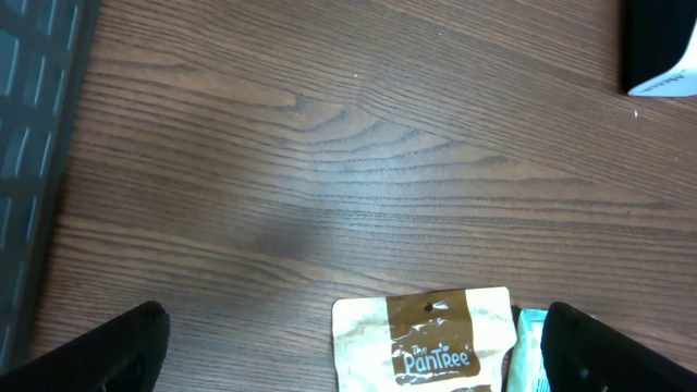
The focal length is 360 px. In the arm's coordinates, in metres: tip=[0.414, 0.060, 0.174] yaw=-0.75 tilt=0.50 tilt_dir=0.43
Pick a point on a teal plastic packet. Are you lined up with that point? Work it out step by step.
Teal plastic packet: at (526, 371)
Going straight down, the gripper lands at: (299, 241)
Gap right in the picture ~ 0.188 m
Gap up in the picture ~ -0.109 m
Picture right, in the arm's axes = (cos(yaw), sin(yaw)) = (cos(-0.75), sin(-0.75)) = (0.732, -0.682)
Picture up, in the arm's axes = (-sin(yaw), cos(yaw)) = (0.682, 0.732)
Move = gap right * picture right + gap up * picture up = 0.188 * (0.732, -0.682) + (-0.109) * (0.682, 0.732) = (0.063, -0.208) m
Target = tip + move = (0.414, 0.060) + (0.063, -0.208) = (0.477, -0.148) m
Distance to move = sqrt(0.063**2 + (-0.208)**2) = 0.217 m
Lined up (within 0.02 m)? 0.217 >= 0.02, so no
